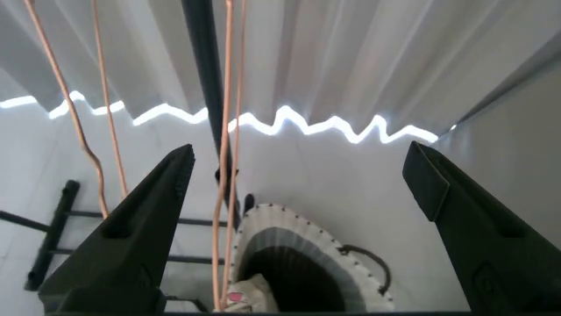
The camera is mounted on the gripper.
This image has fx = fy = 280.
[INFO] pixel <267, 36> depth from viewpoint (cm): 88.1
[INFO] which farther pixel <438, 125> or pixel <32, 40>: pixel <438, 125>
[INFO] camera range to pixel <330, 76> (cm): 103.2
